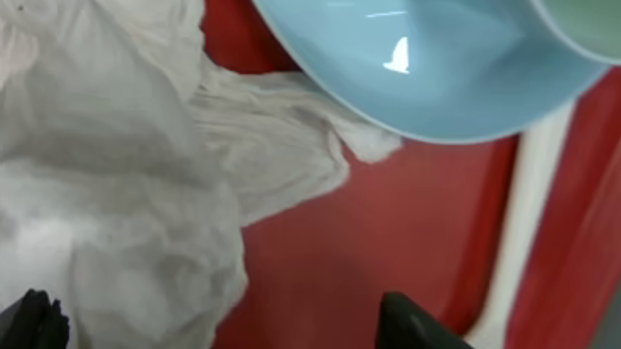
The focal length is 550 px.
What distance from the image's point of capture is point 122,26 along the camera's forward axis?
4.18 inches

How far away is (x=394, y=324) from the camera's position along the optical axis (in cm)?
9.1

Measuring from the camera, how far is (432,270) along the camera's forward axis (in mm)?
209

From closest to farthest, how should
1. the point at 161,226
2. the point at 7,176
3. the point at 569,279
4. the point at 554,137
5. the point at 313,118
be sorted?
the point at 7,176 → the point at 161,226 → the point at 313,118 → the point at 554,137 → the point at 569,279

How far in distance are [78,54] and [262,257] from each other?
0.086 metres

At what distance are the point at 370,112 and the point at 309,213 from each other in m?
0.041

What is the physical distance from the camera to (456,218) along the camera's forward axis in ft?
0.679

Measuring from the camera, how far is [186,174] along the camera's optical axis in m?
0.122

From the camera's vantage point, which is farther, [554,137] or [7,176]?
[554,137]

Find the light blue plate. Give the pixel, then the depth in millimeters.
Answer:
(353,41), 148 millimeters

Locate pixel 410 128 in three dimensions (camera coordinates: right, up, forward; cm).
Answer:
(2.6, 1.2, 15.2)

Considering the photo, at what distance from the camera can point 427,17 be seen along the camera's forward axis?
162 millimetres

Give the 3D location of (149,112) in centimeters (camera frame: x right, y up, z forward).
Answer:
(-3.3, 1.3, 10.9)

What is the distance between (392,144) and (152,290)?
2.96 inches

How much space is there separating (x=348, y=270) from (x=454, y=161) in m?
0.052

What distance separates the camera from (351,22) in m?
0.147

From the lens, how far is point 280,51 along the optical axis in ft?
0.473

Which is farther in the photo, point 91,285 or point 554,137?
point 554,137

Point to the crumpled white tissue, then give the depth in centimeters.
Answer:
(51, 110), 10.1 centimeters
